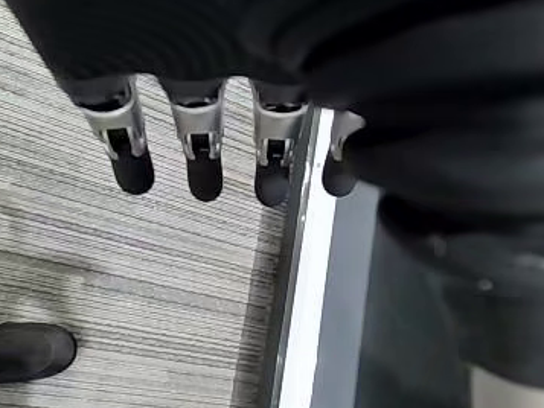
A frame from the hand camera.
Operator: how far away is the surface at (169,216) from the surface at (287,286)
Answer in centimetres. Format: JSON
Robot: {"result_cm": 20.9}
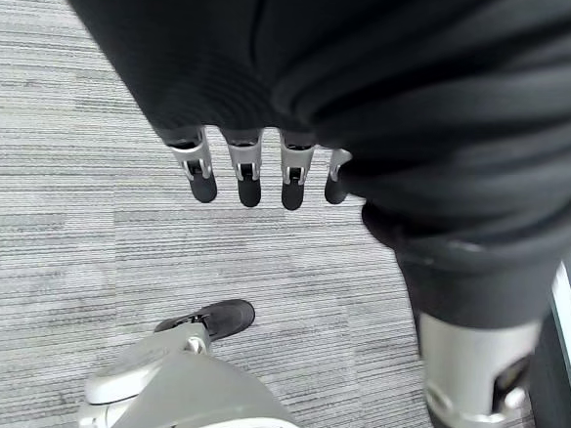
Operator: how far away is the surface at (94,211) from the surface at (175,143)
Answer in centimetres. Format: JSON
Robot: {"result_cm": 58.3}
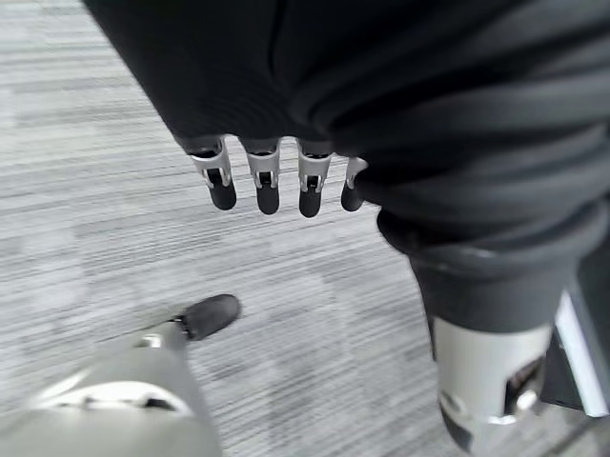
Operator: how far away is the surface at (486,329) from the surface at (471,379)
Answer in centimetres. Format: JSON
Robot: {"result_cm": 2.2}
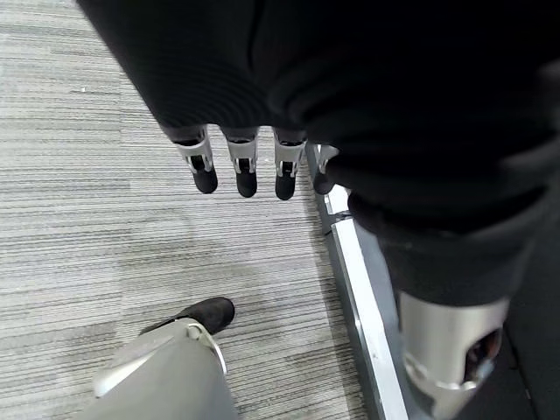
Operator: how far away is the surface at (200,186) from the surface at (390,407)
Answer in centimetres. Format: JSON
Robot: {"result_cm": 49.9}
